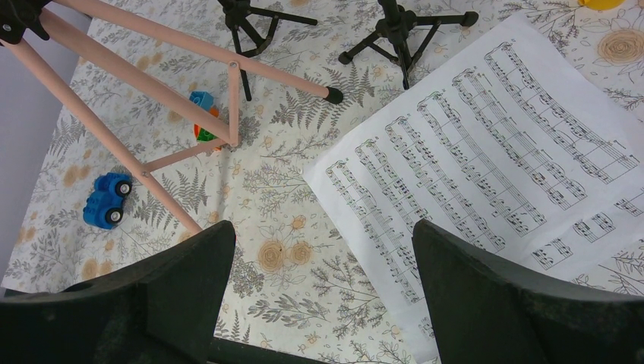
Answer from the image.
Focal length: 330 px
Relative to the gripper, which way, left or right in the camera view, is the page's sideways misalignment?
right

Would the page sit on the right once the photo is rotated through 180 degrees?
no

